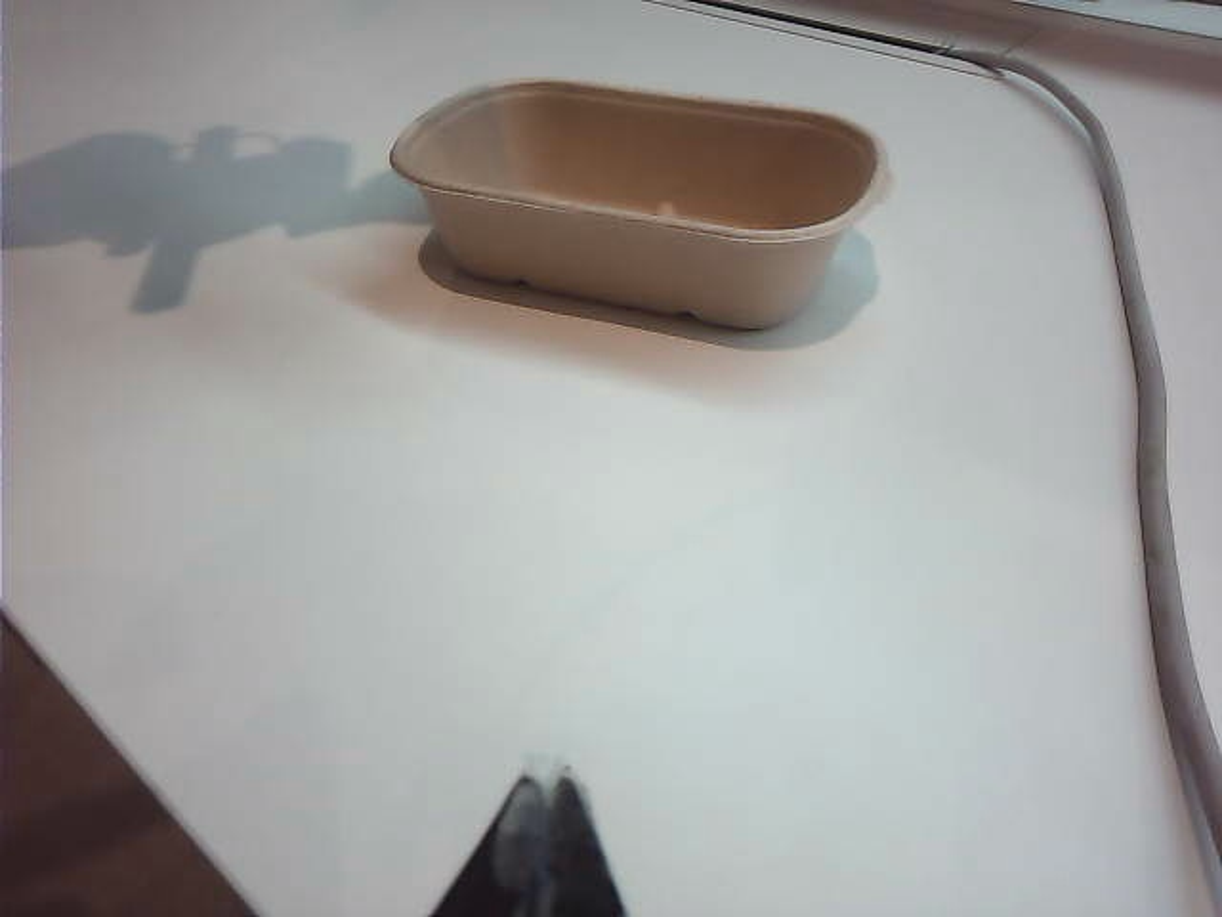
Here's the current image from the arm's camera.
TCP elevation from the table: 10 cm
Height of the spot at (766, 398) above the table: 0 cm
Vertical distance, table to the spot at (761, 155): 3 cm
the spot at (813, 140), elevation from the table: 4 cm
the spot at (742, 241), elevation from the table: 5 cm
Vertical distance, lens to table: 19 cm
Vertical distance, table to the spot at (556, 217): 4 cm
